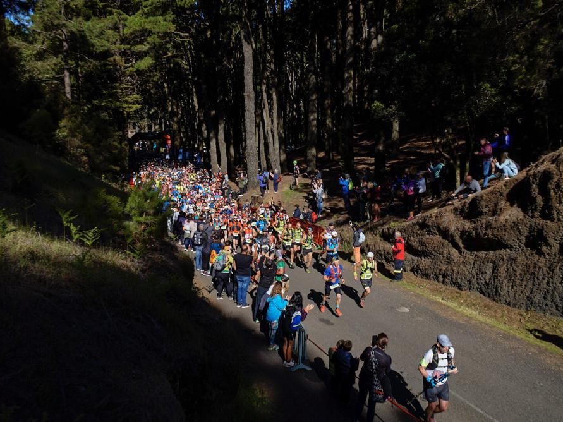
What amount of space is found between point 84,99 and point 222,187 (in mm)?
11853

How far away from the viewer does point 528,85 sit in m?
11.7

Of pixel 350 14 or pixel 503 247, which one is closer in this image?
pixel 503 247

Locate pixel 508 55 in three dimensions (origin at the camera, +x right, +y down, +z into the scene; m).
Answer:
(7.08, -4.85, 11.84)

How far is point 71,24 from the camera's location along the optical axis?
22819 millimetres

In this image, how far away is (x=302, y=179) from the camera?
29.0 metres

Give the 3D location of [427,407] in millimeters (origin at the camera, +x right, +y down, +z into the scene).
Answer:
(2408, 3249, 6262)

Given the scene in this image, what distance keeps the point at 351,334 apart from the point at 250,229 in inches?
305

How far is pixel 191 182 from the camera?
29.5 meters

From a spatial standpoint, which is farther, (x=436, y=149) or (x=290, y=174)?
(x=290, y=174)

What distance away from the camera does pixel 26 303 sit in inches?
166

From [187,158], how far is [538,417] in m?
50.0

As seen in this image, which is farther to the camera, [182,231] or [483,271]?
[182,231]

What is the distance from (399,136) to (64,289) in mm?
32776

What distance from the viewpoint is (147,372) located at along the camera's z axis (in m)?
4.35

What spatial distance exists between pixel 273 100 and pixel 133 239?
2380 cm

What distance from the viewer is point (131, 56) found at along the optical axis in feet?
97.4

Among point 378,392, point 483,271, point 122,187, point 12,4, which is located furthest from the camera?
point 122,187

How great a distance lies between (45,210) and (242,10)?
23.8m

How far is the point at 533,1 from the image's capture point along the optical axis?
1059 centimetres

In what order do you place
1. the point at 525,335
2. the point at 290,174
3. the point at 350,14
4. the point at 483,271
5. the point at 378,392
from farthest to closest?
the point at 290,174 → the point at 350,14 → the point at 483,271 → the point at 525,335 → the point at 378,392

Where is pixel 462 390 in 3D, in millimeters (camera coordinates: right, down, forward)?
(3479, 3437, 7289)

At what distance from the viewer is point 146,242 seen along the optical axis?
931cm
